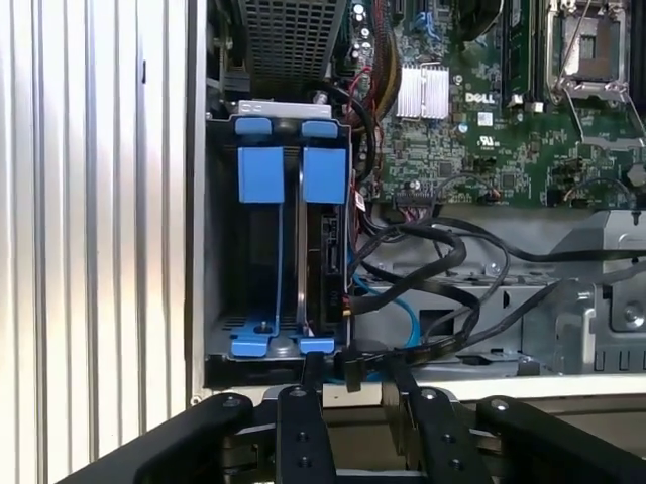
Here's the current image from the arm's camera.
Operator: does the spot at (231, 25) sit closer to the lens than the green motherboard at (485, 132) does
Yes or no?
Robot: yes
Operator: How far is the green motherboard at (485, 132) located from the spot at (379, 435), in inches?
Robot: approximately 10.7 in
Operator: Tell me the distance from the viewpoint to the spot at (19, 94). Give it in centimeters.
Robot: approximately 31.7 cm
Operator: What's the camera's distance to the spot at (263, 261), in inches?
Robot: approximately 13.1 in
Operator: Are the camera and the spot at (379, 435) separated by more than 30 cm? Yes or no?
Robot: no
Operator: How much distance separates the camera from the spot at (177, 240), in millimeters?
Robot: approximately 336 mm
